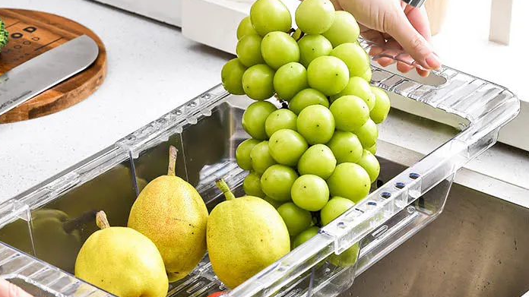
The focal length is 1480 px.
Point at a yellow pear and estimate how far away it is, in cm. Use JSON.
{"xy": [172, 220], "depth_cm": 109.8}
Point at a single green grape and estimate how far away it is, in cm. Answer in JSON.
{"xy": [316, 124], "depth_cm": 110.3}
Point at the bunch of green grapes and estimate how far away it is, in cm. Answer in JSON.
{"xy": [308, 114], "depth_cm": 110.6}
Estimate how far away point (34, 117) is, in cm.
148.0
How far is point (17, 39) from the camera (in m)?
1.613
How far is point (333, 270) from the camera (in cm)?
111.7
